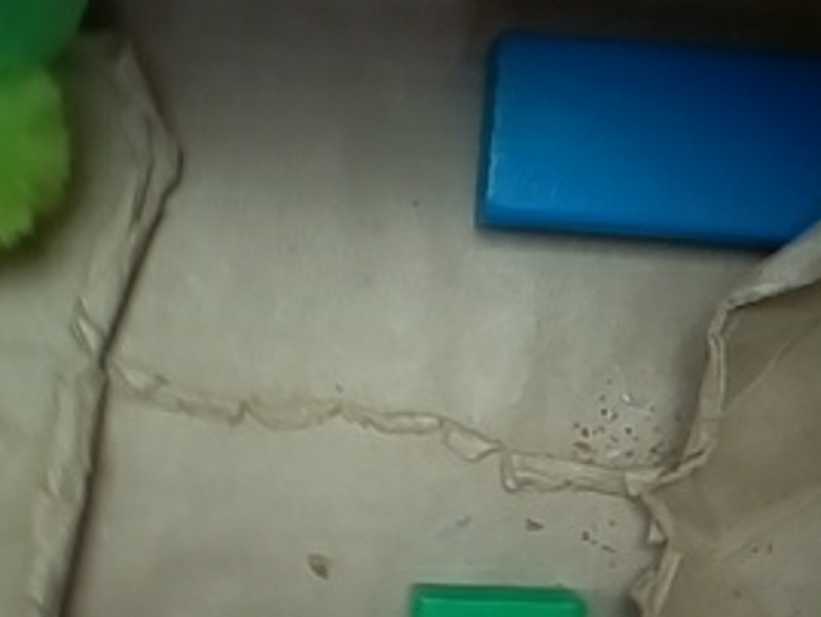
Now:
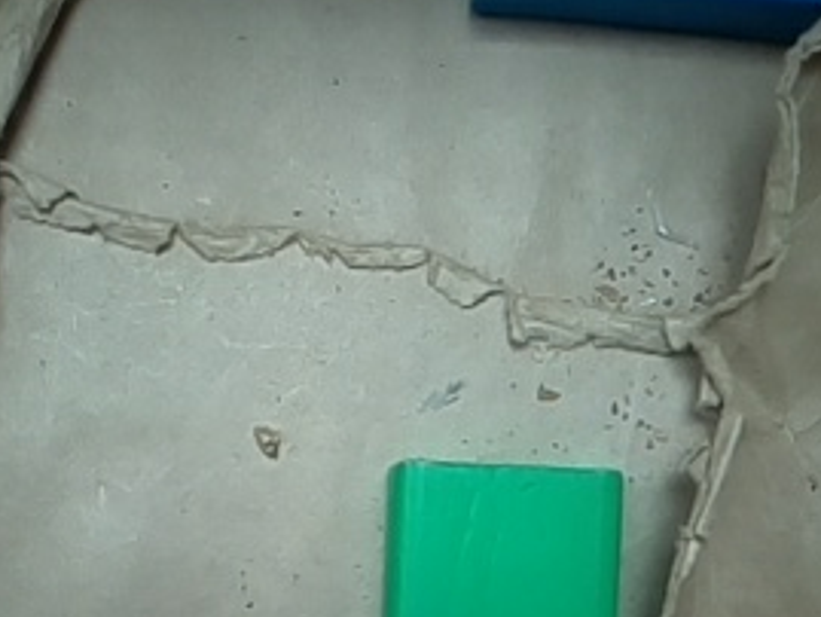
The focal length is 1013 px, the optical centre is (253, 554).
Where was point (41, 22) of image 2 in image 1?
[133, 250]
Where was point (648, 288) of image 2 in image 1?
[614, 443]
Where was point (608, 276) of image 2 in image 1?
[583, 434]
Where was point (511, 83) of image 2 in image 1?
[506, 285]
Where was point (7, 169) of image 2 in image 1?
[111, 362]
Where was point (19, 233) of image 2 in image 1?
[123, 411]
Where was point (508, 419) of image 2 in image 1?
[502, 545]
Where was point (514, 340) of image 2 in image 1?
[508, 486]
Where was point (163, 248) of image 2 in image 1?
[235, 421]
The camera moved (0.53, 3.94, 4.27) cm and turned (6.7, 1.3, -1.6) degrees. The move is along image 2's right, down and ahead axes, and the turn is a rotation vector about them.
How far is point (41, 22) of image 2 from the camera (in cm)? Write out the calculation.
Same point in image 1: (133, 250)
Lens distortion: too large to triangulate
Estimated depth ≈ 13.8 cm
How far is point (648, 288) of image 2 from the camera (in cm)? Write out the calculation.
Same point in image 1: (614, 443)
Lens distortion: small
With the camera's turn undone = (614, 443) rotated by (-6.7, -1.3, 1.6) degrees = (588, 572)
Parallax in y = 572 - 288 = 284 px
Pixels from centre = 572 - 554 = 18 px
Depth = (focal length × move down - pixels from centre × move ahead) / parallax = (1013 × 3.94 - 18 × 4.27) / 284 = (3991.22 - 76.86) / 284 = 3914.36 / 284 = 13.8 cm
